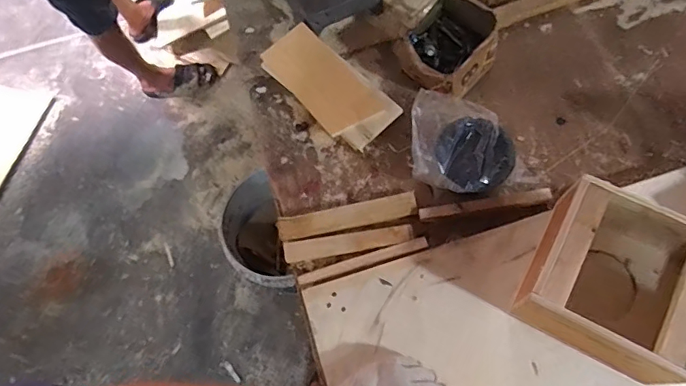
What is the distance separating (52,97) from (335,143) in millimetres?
1357

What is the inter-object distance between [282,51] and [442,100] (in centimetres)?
27.1

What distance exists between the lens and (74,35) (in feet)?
5.620

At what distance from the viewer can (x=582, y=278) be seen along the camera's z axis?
2.031ft

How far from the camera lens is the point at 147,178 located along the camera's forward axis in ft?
5.168

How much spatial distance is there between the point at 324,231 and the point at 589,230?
1.096ft

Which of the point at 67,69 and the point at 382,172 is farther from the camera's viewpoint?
the point at 67,69

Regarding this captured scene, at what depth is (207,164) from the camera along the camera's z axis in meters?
1.584

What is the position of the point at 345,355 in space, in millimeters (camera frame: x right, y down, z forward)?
(3, 204, 612)

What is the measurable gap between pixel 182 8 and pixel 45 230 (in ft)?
2.841

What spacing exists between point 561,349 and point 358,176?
0.352 m

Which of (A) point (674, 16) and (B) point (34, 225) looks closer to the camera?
(A) point (674, 16)

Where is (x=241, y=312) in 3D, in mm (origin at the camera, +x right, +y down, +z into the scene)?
(-293, 344, 1410)

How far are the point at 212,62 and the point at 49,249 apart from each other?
78.5cm

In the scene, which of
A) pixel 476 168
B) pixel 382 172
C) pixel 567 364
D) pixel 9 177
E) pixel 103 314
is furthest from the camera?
pixel 9 177

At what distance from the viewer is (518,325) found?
0.602 metres

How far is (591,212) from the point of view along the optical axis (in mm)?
553

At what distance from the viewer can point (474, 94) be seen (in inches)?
30.22

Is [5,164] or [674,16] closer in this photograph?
[674,16]

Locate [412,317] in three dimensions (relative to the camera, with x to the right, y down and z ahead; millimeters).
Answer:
(88, 158, 620)

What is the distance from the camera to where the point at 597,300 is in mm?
601

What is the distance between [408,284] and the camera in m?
0.636

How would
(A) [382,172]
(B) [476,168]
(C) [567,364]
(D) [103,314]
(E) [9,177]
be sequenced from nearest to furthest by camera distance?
(C) [567,364] < (B) [476,168] < (A) [382,172] < (D) [103,314] < (E) [9,177]
